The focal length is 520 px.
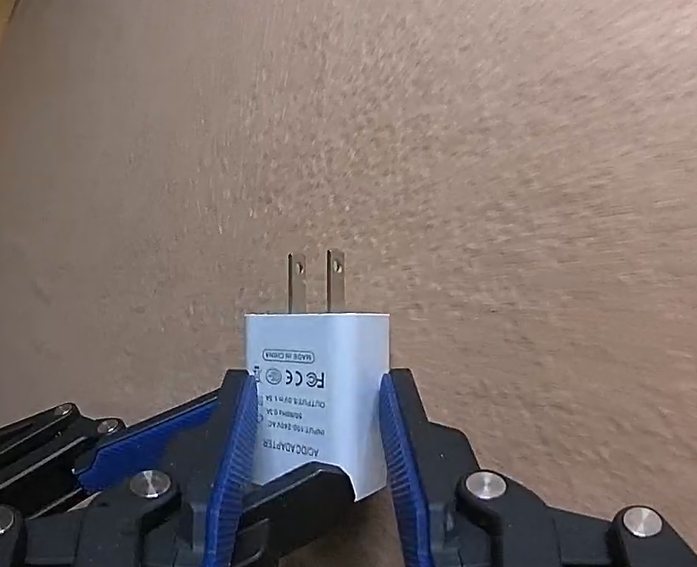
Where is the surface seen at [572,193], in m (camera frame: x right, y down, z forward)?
(0.059, -0.023, 0.126)

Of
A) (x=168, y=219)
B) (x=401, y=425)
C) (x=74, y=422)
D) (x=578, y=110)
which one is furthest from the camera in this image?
(x=168, y=219)

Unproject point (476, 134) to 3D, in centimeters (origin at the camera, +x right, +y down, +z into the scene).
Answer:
(3.7, -4.2, 14.4)

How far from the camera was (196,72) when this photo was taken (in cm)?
22.3

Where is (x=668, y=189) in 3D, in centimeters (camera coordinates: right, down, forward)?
(8.0, -2.2, 11.2)

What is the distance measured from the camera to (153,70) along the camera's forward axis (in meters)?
0.246

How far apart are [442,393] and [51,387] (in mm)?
233

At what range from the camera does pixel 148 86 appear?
246 millimetres

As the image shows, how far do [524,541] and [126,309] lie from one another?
205 millimetres

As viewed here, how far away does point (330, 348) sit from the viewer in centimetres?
12.1

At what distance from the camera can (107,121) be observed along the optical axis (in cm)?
26.7

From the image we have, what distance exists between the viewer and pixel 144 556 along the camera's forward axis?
0.068 metres

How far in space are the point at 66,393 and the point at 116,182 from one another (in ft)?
0.388

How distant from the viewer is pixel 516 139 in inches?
5.37

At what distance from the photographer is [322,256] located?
0.552 feet

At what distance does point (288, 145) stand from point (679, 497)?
166mm

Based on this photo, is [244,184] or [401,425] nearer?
[401,425]

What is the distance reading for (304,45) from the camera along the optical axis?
0.186 meters

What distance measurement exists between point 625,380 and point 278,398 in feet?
0.281

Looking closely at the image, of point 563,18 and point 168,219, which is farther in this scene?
point 168,219

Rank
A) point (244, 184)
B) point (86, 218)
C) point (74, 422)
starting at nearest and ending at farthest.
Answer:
1. point (74, 422)
2. point (244, 184)
3. point (86, 218)

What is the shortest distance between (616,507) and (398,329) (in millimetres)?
79

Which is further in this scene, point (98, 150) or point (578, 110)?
point (98, 150)
